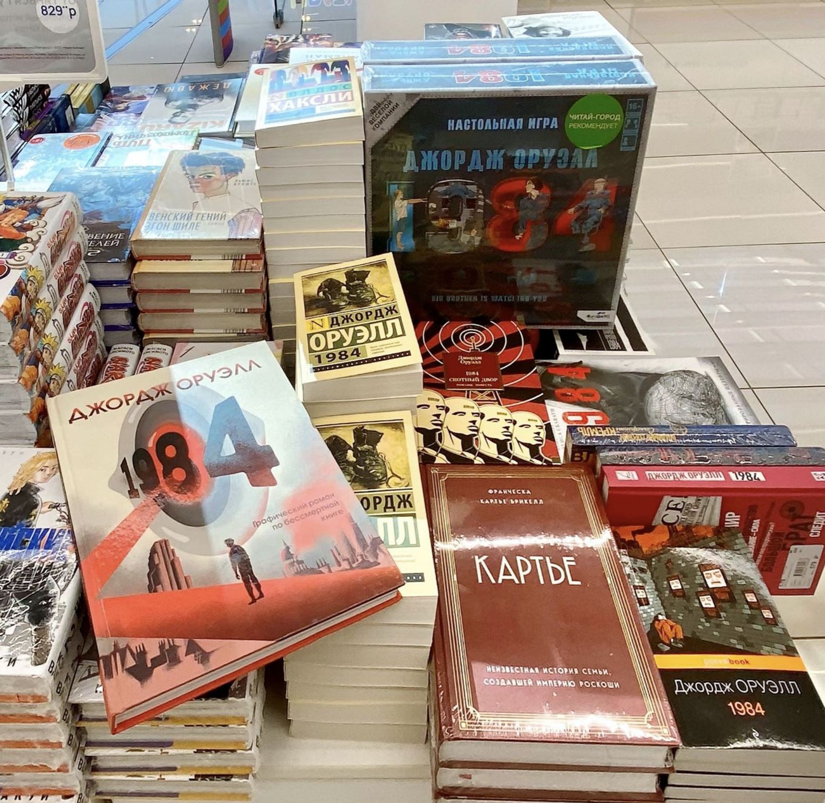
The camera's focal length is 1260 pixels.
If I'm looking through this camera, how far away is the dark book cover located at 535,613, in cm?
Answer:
101.6 centimetres.
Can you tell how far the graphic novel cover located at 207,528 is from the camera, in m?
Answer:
1.003 metres.
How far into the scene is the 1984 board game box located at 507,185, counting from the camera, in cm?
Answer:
128.2 centimetres.
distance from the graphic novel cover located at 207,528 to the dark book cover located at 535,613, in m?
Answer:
0.271 metres.
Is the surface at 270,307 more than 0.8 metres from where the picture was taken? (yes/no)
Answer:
Yes.
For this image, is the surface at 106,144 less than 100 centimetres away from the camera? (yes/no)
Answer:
No.
